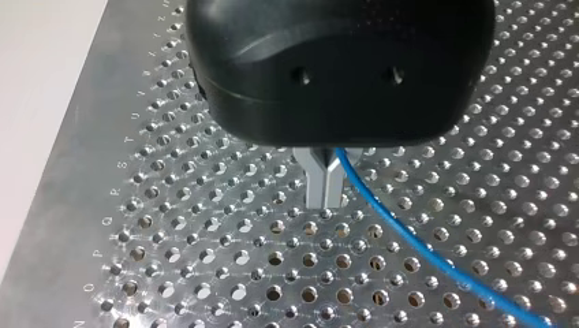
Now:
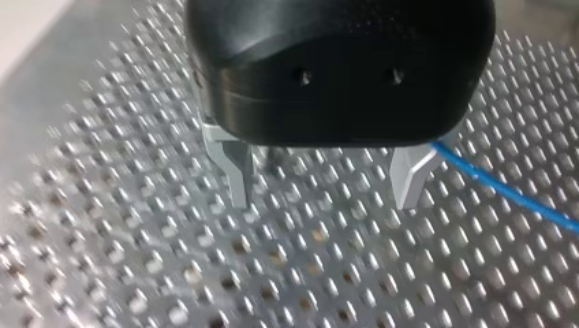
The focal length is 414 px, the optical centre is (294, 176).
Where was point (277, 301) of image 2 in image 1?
[319, 269]
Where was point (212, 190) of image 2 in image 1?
[242, 184]
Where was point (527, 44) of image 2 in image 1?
out of view
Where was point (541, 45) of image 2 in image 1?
out of view
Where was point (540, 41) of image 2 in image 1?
out of view
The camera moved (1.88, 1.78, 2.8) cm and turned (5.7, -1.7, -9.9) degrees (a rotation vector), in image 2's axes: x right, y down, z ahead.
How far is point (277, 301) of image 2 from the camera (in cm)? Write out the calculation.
Same point in image 1: (319, 269)
Lens distortion: small
With the camera's turn undone = (319, 269) rotated by (-5.7, 1.7, 9.9) degrees = (312, 318)
Disparity in x = 312 - 277 = 35 px
Pixels from centre = 312 - 294 = 18 px
Depth = (focal length * move right - pixels from centre * move ahead) / disparity = (414 * 1.88 - 18 * 2.8) / 35 = (778.32 - 50.4) / 35 = 727.92 / 35 = 20.8 cm
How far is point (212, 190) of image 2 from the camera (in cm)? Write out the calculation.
Same point in image 1: (242, 184)
Lens distortion: small
With the camera's turn undone = (242, 184) rotated by (-5.7, 1.7, 9.9) degrees = (250, 217)
Disparity in x = 250 - 212 = 38 px
Pixels from centre = 250 - 294 = -44 px
Depth = (focal length * move right - pixels from centre * move ahead) / disparity = (414 * 1.88 - (-44) * 2.8) / 38 = (778.32 - (-123.2)) / 38 = 901.52 / 38 = 23.7 cm
